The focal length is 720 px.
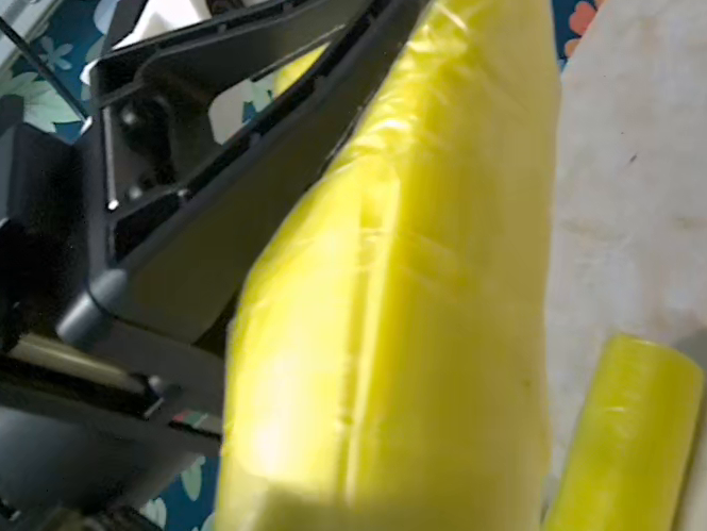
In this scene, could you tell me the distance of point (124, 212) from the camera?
5.26 inches

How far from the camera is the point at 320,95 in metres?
0.124

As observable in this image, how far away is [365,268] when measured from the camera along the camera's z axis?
11.8cm

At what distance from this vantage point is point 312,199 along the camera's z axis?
0.415 ft

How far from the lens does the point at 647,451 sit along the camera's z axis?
0.291 metres

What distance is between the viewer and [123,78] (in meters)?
0.158

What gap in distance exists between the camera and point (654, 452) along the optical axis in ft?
0.954
